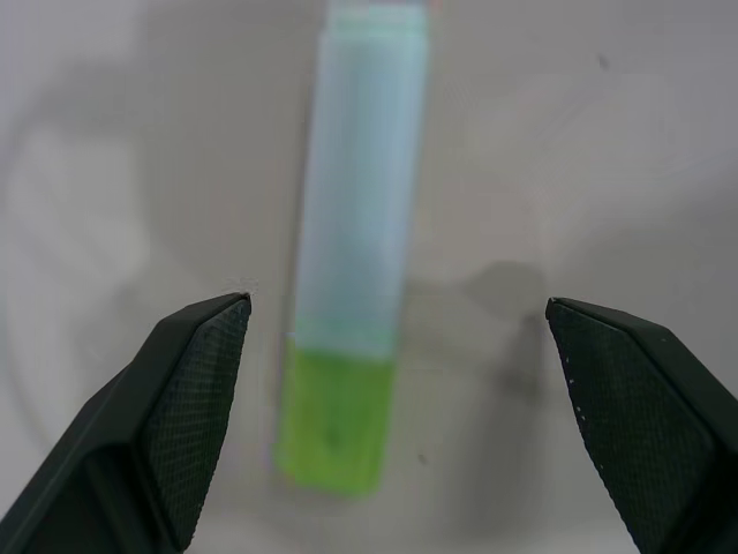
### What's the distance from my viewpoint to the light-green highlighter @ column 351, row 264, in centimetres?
10.0 cm

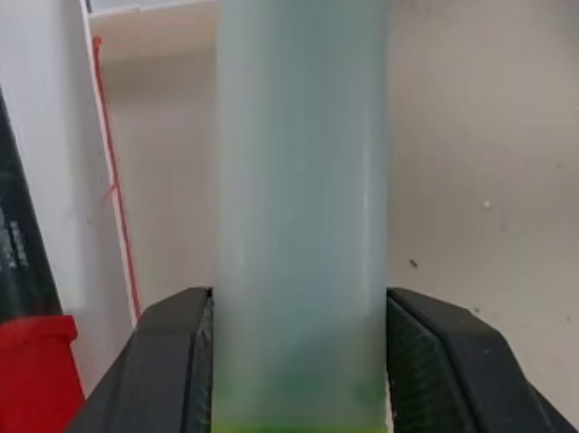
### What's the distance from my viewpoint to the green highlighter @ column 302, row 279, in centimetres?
9.8 cm

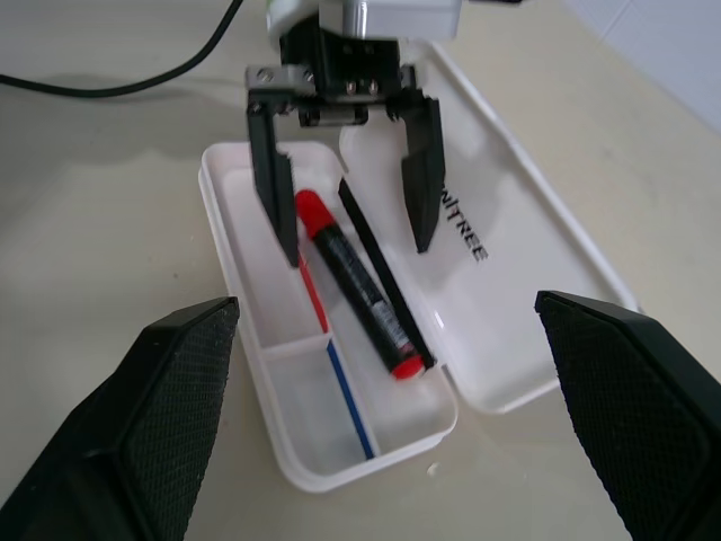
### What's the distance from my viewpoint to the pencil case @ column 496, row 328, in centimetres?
21.0 cm

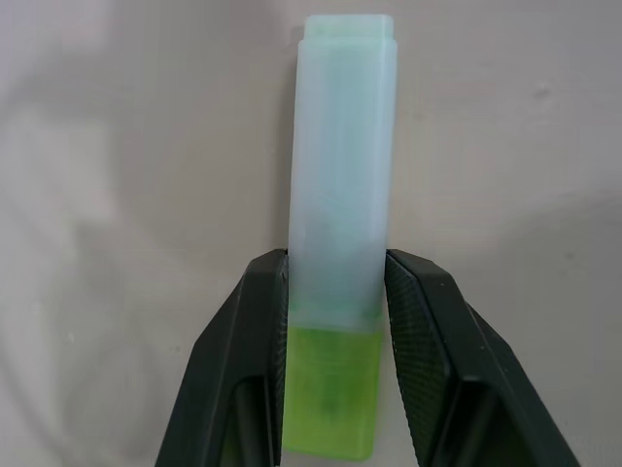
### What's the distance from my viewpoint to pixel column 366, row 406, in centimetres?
9.7 cm

